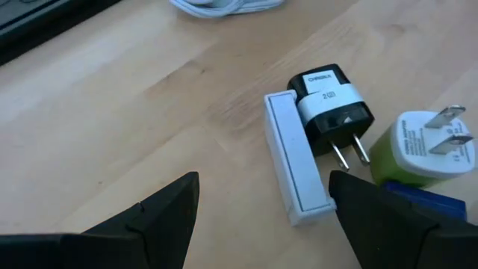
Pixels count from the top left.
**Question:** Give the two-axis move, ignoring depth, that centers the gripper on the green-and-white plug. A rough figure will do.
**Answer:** Right by 7 cm, up by 1 cm.

